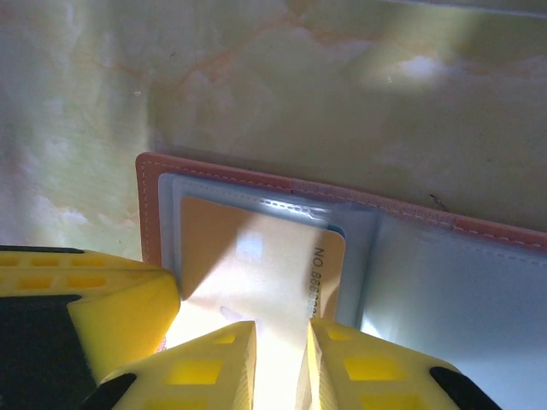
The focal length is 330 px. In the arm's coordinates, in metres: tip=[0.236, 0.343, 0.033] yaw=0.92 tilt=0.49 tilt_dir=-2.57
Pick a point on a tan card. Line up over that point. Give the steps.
Tan card: at (265, 269)
Going straight down, the gripper lands at: (291, 323)
Gap right in the image ≈ -0.008 m
Gap up in the image ≈ 0.017 m
Image right, in the arm's axes = (cos(yaw), sin(yaw)) = (cos(0.92), sin(0.92)) = (0.606, 0.796)
Image up, in the arm's axes = (-sin(yaw), cos(yaw)) = (-0.796, 0.606)
Move = gap right × image right + gap up × image up = -0.008 × (0.606, 0.796) + 0.017 × (-0.796, 0.606) = (-0.018, 0.004) m
New position = tip + move = (0.236, 0.343) + (-0.018, 0.004) = (0.218, 0.347) m
Distance to move = √((-0.018)² + 0.004²) = 0.018 m
Already lined up (within 0.02 m)? 0.018 < 0.02, so yes
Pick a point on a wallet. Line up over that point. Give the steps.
Wallet: at (447, 285)
Going straight down, the gripper lands at: (291, 323)
Gap right in the image ≈ 0.039 m
Gap up in the image ≈ 0.017 m
Image right, in the arm's axes = (cos(yaw), sin(yaw)) = (cos(0.92), sin(0.92)) = (0.606, 0.796)
Image up, in the arm's axes = (-sin(yaw), cos(yaw)) = (-0.796, 0.606)
Move = gap right × image right + gap up × image up = 0.039 × (0.606, 0.796) + 0.017 × (-0.796, 0.606) = (0.010, 0.041) m
New position = tip + move = (0.236, 0.343) + (0.010, 0.041) = (0.246, 0.384) m
Distance to move = √(0.010² + 0.041²) = 0.042 m
Already lined up (within 0.02 m)? 0.042 ≥ 0.02, so no
